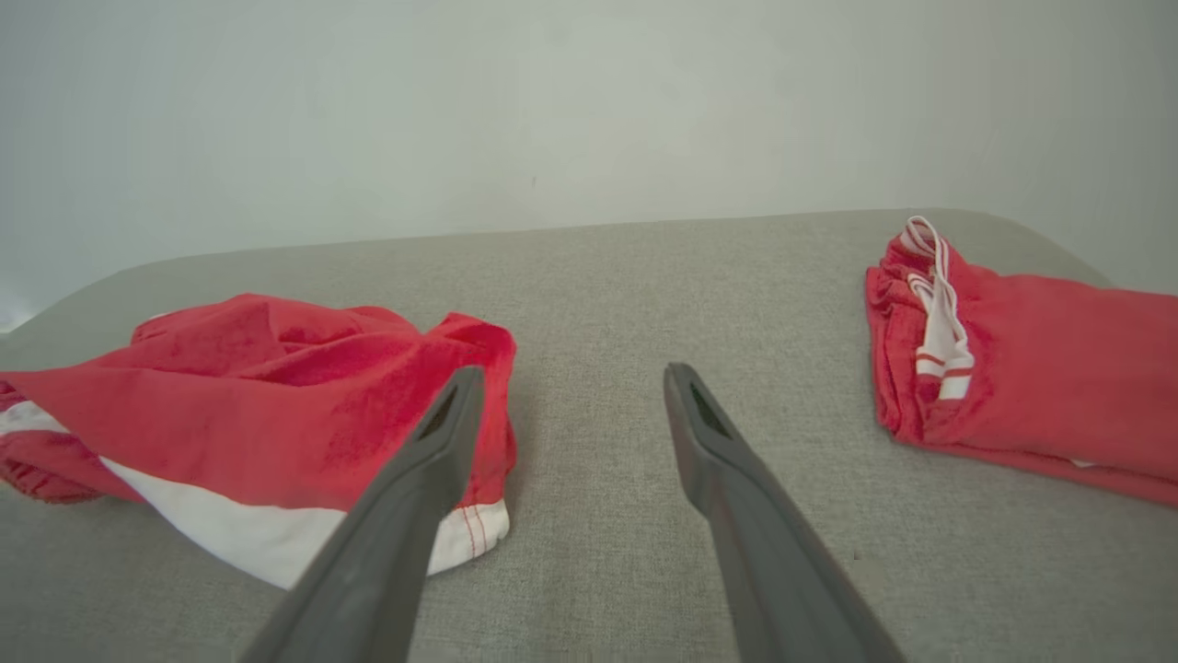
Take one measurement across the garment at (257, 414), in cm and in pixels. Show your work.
Physical span: about 12.2 cm
Endpoints: (243, 569), (268, 297)
Apparent span = sqrt((268 - 243)^2 + (569 - 297)^2) = 273 px
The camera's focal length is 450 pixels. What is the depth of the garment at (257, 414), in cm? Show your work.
Depth = focal length * physical span / apparent span = 450 * 12.2 / 273 = 20.1 cm
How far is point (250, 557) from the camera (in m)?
0.18
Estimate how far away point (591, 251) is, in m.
0.39
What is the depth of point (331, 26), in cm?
51.6
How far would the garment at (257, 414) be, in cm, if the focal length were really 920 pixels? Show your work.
Depth = focal length * physical span / apparent span = 920 * 12.2 / 273 = 41.1 cm
